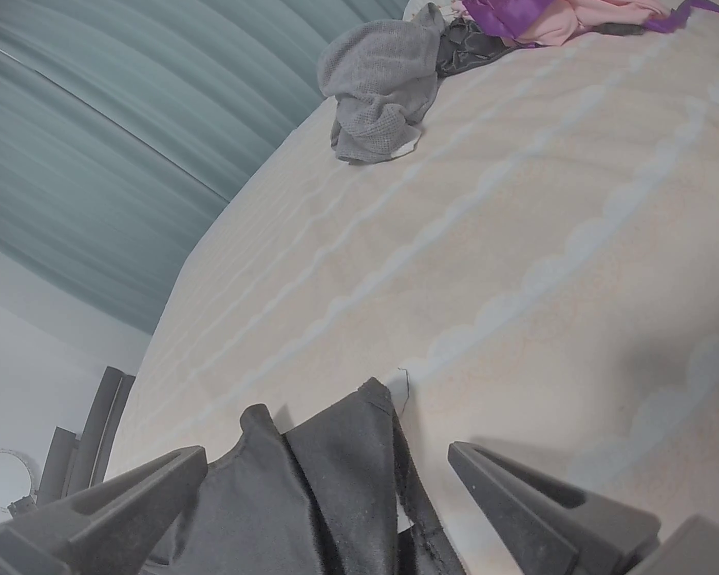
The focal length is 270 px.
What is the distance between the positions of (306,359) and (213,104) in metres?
1.500

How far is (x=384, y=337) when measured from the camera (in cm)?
15.7

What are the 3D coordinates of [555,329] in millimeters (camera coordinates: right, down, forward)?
(84, 16, 101)

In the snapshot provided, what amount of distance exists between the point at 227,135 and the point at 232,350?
1.390 metres

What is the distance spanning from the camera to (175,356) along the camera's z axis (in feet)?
1.463

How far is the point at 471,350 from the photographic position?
12.0 cm

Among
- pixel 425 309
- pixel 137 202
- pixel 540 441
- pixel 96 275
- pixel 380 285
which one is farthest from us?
pixel 96 275

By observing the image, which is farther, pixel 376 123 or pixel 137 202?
pixel 137 202

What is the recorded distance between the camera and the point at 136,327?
196.2cm

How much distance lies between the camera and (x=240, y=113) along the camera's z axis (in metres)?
1.150

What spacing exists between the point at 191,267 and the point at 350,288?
981 millimetres

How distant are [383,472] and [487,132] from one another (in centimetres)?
24.8

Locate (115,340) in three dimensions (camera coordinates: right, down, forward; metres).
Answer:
(-2.139, 0.420, 1.718)

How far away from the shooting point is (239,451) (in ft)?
0.543

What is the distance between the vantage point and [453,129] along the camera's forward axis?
0.757 ft

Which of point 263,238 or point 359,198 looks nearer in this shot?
point 359,198

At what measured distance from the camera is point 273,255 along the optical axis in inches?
13.51

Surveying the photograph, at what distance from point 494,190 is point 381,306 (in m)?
0.105

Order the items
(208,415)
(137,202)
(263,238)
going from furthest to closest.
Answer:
(137,202), (263,238), (208,415)

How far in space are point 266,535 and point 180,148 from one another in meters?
1.672

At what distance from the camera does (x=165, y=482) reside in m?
0.051

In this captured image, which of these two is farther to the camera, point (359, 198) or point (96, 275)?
point (96, 275)

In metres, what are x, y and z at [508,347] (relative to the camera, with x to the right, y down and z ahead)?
(0.067, 0.025, 0.110)
